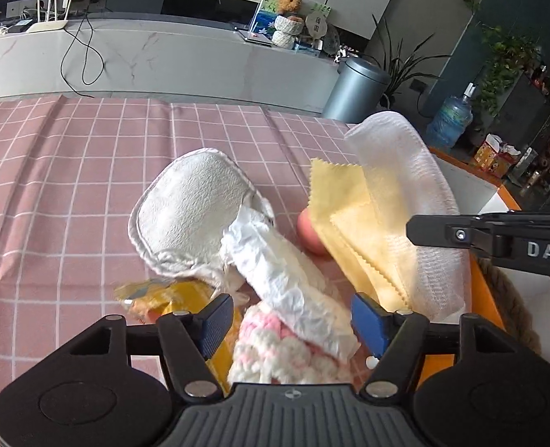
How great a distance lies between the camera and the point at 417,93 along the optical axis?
195.8cm

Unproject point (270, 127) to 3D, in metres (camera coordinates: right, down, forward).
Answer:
(-0.008, -0.148, 0.460)

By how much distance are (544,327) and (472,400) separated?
1.172 feet

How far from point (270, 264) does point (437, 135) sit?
235.7 centimetres

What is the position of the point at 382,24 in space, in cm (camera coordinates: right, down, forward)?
(63.2, -121.9, 150.0)

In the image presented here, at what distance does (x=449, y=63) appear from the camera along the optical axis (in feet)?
5.82

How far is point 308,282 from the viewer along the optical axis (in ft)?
0.55

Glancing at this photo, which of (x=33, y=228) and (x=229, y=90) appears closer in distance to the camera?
(x=33, y=228)

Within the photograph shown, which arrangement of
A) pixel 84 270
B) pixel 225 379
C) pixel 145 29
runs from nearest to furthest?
1. pixel 225 379
2. pixel 84 270
3. pixel 145 29

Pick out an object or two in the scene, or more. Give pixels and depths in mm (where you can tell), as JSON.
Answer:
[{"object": "yellow cloth", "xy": [357, 215]}, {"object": "pink checked tablecloth", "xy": [52, 181], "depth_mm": 257}, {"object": "crumpled white tissue", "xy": [291, 280], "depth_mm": 161}, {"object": "yellow packet", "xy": [158, 296], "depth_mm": 185}]

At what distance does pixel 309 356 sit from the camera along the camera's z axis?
0.520ft

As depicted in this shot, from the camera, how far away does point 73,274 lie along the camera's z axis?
205 mm

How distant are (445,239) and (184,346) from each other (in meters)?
0.13

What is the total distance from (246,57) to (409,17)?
3.724ft

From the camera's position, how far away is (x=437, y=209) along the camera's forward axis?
6.41 inches

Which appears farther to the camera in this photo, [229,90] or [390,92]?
[390,92]

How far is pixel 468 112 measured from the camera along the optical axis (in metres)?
1.85

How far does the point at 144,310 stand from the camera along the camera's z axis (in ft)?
0.59
